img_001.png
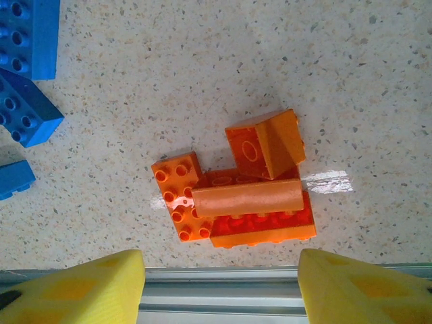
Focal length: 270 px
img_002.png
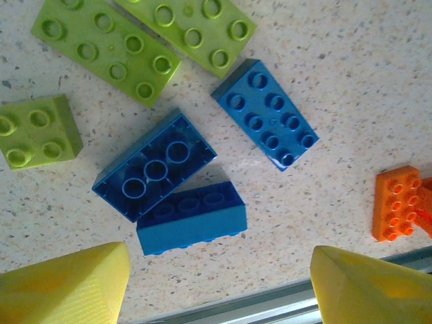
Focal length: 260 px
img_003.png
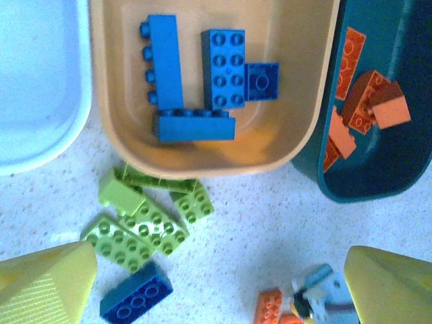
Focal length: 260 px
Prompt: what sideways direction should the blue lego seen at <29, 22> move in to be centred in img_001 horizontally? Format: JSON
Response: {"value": "right"}

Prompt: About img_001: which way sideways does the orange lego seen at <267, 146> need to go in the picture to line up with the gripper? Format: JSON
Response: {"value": "left"}

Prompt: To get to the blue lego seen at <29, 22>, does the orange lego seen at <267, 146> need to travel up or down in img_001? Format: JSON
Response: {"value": "up"}

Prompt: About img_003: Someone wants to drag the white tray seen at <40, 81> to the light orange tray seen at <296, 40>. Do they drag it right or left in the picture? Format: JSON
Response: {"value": "right"}

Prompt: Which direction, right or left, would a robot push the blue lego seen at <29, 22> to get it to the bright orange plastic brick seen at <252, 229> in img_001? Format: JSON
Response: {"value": "right"}

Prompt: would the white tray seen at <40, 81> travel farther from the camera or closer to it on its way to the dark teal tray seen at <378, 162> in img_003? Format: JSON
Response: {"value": "farther"}

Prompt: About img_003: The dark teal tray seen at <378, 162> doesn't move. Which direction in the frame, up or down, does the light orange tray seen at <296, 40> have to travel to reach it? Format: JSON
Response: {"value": "down"}

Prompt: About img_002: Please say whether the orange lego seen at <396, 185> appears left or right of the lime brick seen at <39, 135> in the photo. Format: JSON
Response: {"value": "right"}

